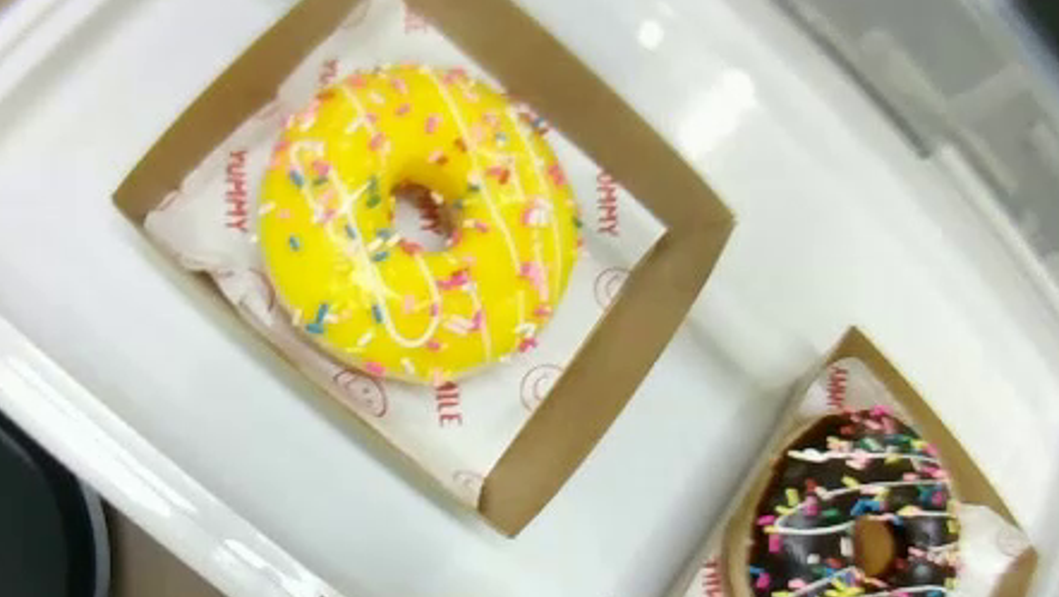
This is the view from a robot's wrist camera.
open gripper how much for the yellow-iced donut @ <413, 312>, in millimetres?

Roughly 88 mm.

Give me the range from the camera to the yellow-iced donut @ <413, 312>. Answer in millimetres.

Estimated at 226 mm.

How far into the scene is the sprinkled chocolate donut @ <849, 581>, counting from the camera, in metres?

I'd say 0.242 m.

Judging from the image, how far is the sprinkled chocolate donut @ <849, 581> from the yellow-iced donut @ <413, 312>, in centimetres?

Around 16.1 cm.

